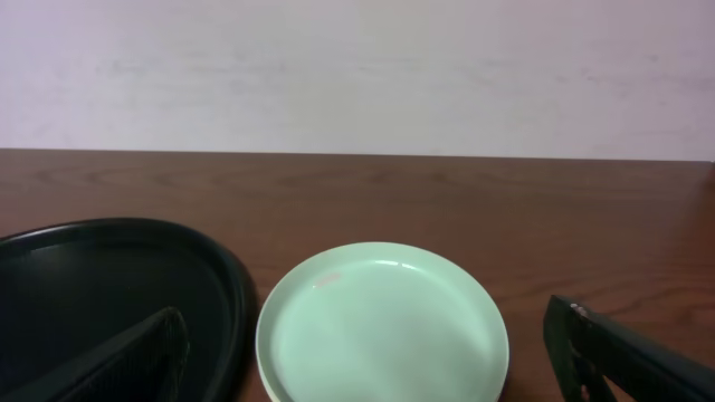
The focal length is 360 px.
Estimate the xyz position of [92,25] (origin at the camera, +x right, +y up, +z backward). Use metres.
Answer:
(-0.393, 0.262, -0.538)

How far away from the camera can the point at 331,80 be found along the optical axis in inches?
21.96

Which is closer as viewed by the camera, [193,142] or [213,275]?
[213,275]

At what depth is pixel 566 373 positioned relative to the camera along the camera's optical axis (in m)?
0.09

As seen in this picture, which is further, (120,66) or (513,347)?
(120,66)

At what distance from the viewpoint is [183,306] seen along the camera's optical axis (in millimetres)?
320

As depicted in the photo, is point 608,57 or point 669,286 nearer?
point 669,286

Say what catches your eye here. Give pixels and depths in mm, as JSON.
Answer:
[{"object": "pale green plate", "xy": [380, 324], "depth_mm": 296}]

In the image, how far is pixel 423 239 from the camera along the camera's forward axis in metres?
0.41

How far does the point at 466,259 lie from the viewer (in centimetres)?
38.0

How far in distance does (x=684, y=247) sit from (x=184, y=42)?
27.50 inches

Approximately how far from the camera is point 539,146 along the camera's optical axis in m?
0.59

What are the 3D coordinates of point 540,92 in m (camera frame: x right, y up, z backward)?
(0.283, 0.164, -0.549)

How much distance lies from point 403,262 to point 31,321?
12.95 inches

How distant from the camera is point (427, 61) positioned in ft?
1.76

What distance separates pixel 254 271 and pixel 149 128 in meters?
0.40

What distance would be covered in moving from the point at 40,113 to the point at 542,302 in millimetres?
802

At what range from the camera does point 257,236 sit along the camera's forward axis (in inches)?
16.46
